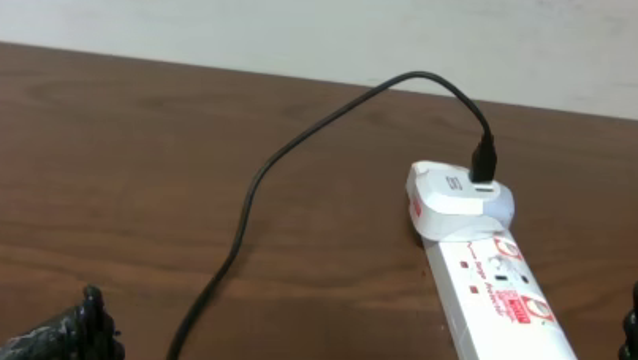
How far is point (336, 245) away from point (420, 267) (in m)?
0.061

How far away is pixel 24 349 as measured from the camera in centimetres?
8.2

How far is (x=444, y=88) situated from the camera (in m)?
0.619

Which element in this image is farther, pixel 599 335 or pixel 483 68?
pixel 483 68

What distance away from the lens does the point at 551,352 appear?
0.271m

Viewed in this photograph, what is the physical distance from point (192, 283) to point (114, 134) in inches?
7.73

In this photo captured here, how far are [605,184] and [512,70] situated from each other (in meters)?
0.189

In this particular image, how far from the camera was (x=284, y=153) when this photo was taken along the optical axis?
1.464ft

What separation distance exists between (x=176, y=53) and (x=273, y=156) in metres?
0.230

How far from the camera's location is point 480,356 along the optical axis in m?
0.269

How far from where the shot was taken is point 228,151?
455 millimetres

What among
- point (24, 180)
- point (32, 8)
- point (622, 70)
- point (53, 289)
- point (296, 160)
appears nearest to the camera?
point (53, 289)

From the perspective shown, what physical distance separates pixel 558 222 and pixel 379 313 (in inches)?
7.91

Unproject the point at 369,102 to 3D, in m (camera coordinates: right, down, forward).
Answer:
(0.059, -0.088, 0.578)

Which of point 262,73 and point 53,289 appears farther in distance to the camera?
point 262,73

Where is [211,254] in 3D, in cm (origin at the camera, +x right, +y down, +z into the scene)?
(-7.0, 4.8, 34.7)

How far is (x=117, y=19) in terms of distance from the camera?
57.4cm

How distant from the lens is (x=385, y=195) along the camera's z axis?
0.425 metres

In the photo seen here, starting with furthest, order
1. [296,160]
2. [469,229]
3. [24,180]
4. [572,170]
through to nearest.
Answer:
[572,170]
[296,160]
[24,180]
[469,229]

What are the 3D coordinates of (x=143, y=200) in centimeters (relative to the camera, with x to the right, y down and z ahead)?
(-12.6, 1.4, 38.5)

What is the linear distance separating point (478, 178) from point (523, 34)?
0.319 m

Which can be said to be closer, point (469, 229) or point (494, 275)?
point (494, 275)

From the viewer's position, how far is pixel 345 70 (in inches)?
23.87
